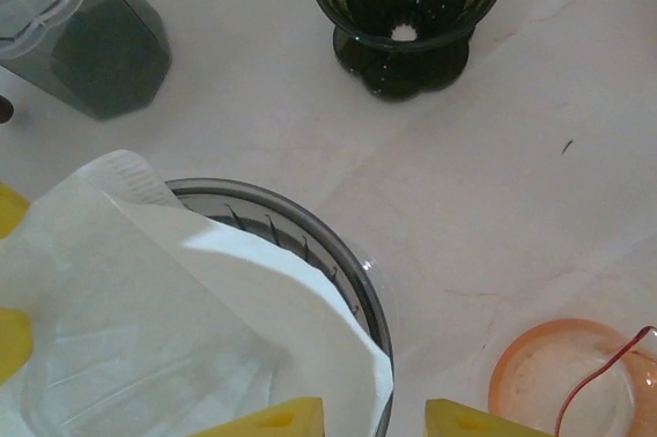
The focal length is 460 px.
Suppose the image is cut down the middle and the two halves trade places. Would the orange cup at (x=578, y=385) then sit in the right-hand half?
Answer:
no
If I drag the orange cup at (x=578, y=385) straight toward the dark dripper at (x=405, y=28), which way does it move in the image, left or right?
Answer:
left
